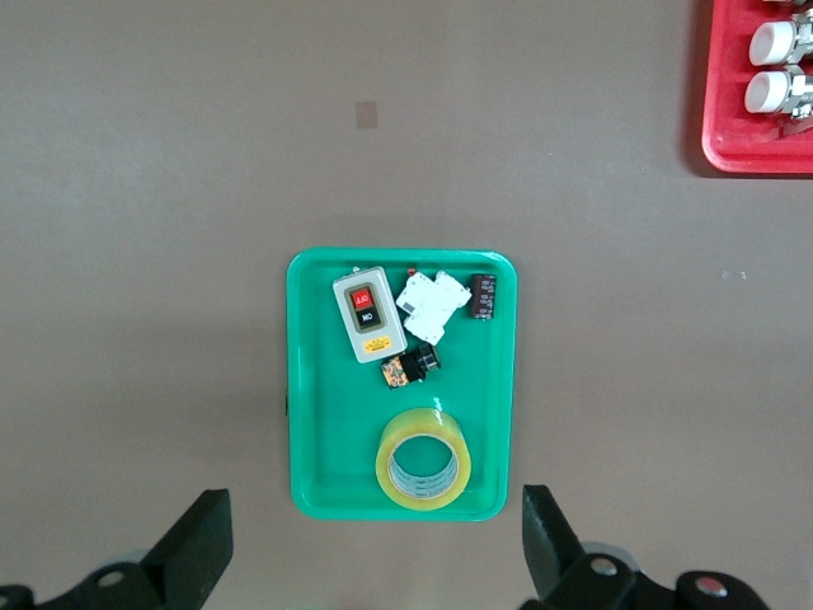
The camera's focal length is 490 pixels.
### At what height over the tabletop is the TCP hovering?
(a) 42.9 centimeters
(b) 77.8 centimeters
a

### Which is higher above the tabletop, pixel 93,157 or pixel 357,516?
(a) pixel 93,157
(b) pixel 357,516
b

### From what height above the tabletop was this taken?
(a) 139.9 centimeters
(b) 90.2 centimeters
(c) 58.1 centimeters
c

